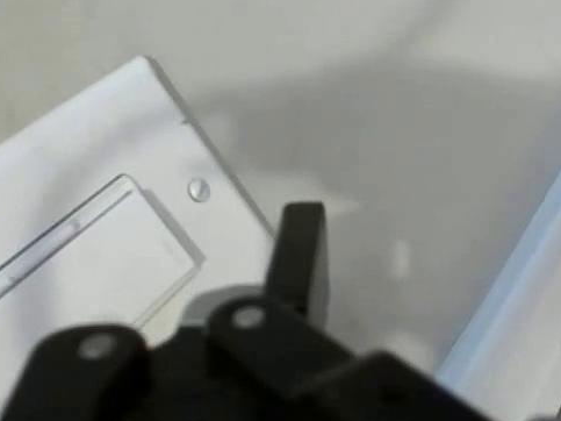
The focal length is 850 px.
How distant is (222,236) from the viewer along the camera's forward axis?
9.72 inches

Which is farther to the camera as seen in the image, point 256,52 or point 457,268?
point 457,268

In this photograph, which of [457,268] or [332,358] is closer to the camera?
[332,358]

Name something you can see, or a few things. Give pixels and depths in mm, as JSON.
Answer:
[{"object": "rocker", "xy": [60, 290], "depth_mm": 214}]

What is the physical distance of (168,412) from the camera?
0.115m

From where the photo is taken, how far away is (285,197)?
27.3cm

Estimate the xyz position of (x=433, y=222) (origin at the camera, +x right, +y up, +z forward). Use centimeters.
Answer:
(5.8, -0.5, 31.7)

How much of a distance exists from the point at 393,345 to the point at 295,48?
0.107 metres

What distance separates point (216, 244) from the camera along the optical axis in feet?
0.804

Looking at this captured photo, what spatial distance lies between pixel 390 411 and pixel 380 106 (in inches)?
9.08

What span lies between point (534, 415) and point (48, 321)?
0.197m

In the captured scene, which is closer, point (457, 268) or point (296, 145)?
point (296, 145)

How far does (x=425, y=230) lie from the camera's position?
12.31 inches

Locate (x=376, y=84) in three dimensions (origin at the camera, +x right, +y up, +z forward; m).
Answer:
(0.036, 0.047, 0.313)

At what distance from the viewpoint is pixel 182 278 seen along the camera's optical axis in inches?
9.26

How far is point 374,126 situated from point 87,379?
0.215 m

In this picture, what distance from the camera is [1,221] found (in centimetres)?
21.0

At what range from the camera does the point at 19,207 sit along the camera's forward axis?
0.702 feet
